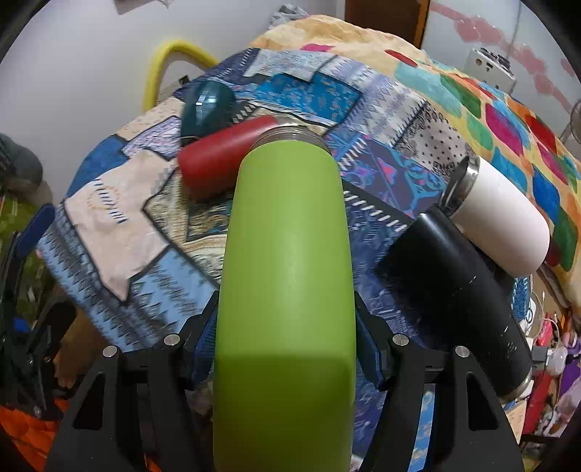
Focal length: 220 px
* **sensor-to-point at (289, 278) distance:** 80 mm
* **farther from camera (the point at (155, 204) vs the point at (266, 237)):** The point at (155, 204)
* **the point at (330, 353) z-depth:** 70 mm
* **the point at (191, 314) depth estimate:** 170 mm
* **more distant: the point at (357, 121) or the point at (315, 251):** The point at (357, 121)
* **the point at (191, 314) / the point at (315, 251) distance:** 136 mm
